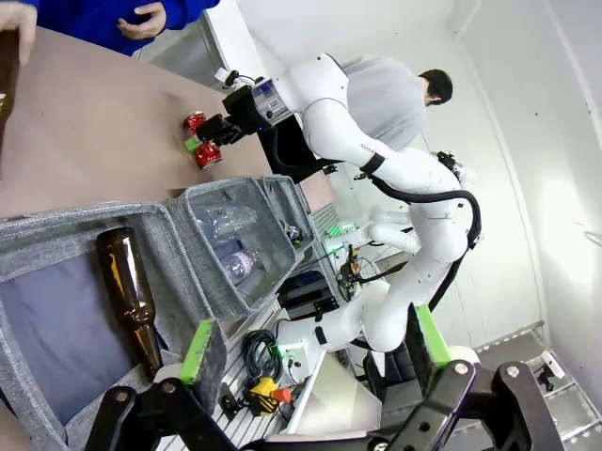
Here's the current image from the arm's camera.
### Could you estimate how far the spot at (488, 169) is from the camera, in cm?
306.0 cm

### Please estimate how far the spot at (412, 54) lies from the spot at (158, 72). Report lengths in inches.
120.2 in

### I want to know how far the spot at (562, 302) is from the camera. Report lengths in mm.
2647 mm

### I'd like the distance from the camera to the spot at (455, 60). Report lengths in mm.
2847 mm

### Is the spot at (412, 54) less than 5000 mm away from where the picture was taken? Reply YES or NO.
YES

